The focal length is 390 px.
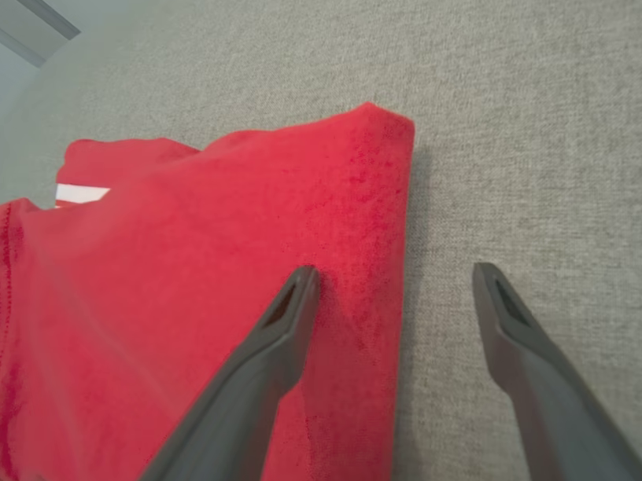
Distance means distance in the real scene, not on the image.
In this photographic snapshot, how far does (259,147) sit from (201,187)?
0.086ft

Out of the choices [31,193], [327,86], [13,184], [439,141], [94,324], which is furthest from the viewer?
[13,184]

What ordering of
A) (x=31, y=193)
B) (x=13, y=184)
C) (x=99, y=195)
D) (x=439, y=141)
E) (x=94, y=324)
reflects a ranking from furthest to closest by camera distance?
(x=13, y=184)
(x=31, y=193)
(x=99, y=195)
(x=94, y=324)
(x=439, y=141)

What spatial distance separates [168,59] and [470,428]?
0.30 meters

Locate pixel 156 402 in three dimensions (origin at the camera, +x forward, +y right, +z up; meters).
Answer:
(0.142, -0.056, -0.056)

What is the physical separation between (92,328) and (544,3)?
211mm

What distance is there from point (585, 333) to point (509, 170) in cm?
5.5

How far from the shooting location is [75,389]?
161mm

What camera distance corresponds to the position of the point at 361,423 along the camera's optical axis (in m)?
0.11

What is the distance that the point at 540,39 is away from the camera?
0.13 m

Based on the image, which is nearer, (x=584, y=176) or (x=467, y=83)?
(x=584, y=176)

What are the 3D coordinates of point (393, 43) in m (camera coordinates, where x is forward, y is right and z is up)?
(0.168, 0.032, 0.087)

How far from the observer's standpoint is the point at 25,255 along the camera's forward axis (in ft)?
0.64

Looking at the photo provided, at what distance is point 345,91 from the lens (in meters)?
0.17

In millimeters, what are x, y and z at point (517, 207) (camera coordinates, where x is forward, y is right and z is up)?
(112, 61, 10)

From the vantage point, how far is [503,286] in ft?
0.29

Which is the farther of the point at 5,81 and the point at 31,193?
the point at 5,81

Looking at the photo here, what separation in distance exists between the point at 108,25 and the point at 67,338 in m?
0.39

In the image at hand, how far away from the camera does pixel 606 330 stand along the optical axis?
0.293 feet

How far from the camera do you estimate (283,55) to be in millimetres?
211

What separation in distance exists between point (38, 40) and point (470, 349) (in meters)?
1.20

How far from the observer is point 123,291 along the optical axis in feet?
0.50

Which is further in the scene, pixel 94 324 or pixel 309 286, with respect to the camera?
pixel 94 324
